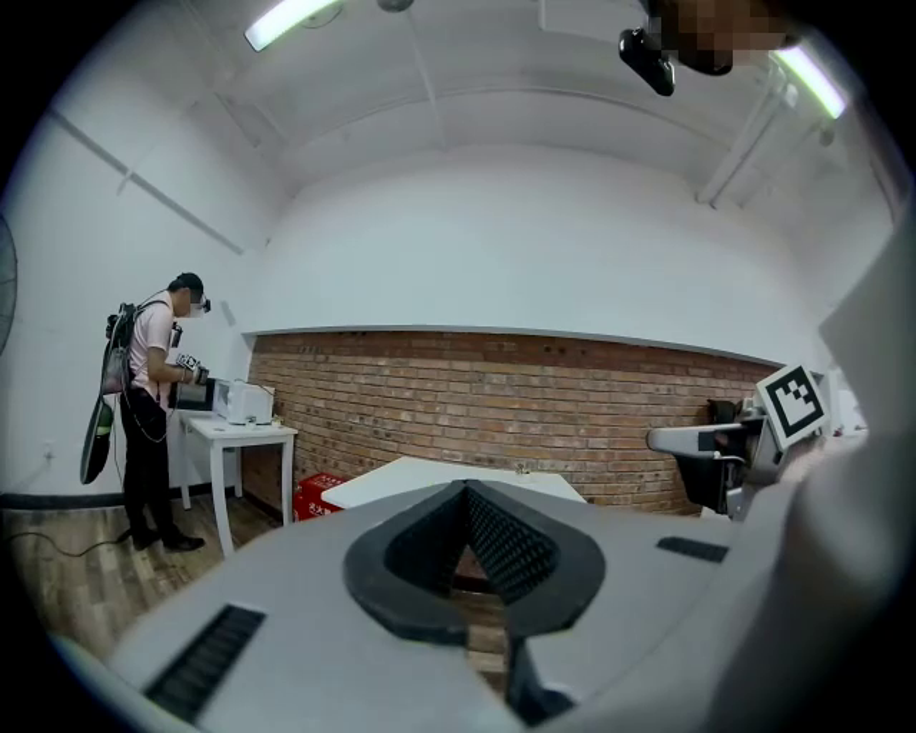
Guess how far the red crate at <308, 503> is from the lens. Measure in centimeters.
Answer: 90.6 cm.
